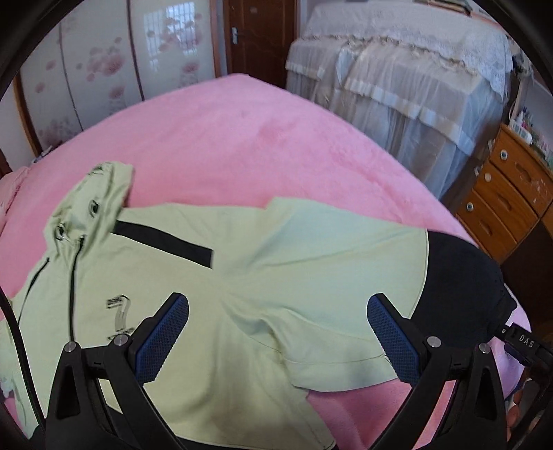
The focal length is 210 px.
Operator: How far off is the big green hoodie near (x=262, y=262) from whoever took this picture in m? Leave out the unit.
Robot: 0.215
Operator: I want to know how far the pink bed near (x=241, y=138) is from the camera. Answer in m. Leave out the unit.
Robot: 0.421
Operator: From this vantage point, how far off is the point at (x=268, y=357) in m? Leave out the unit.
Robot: 0.162
